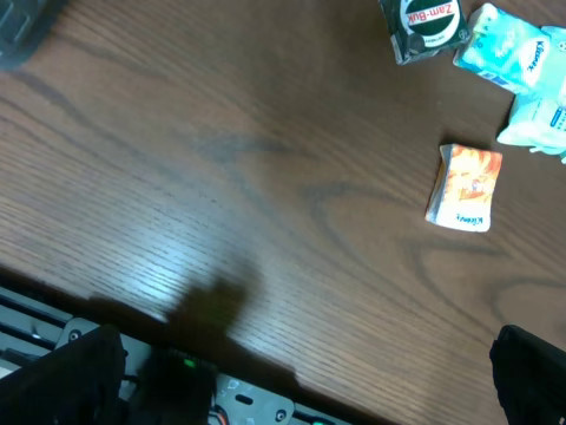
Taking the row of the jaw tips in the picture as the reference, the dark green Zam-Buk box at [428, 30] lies above it.
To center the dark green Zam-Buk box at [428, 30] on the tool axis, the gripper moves 11 cm right and 7 cm up.
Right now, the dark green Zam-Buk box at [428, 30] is 32 cm from the gripper tips.
